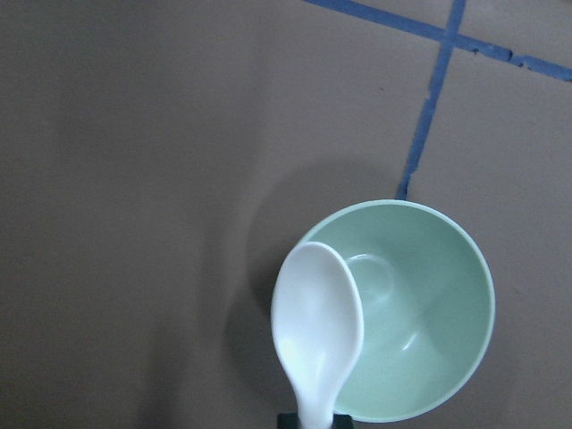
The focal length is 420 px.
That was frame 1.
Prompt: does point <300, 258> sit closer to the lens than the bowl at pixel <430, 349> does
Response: Yes.

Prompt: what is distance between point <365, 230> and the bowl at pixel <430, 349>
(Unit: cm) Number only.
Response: 9

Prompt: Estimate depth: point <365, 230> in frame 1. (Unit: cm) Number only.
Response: 28

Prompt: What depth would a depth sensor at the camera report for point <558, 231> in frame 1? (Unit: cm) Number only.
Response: 31

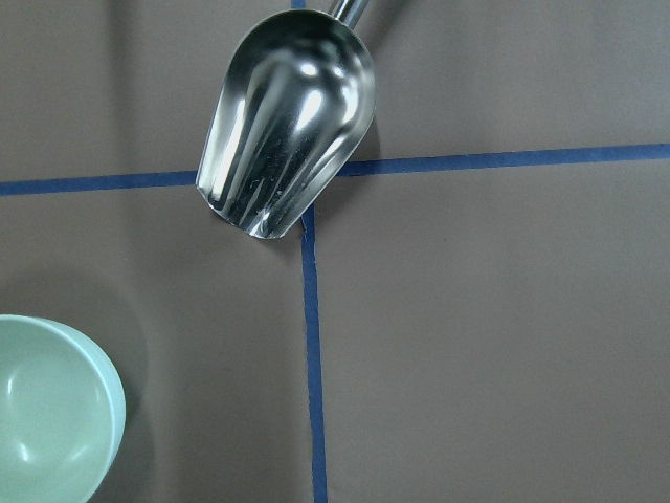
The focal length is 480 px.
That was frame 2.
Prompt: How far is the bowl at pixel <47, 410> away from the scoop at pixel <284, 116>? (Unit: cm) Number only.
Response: 27

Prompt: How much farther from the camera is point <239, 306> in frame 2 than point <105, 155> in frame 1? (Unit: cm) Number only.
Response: 5

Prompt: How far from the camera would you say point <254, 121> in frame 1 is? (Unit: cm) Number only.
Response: 30

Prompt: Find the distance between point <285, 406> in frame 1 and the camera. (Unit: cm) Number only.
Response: 31

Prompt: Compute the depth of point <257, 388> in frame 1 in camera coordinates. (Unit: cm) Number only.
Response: 31

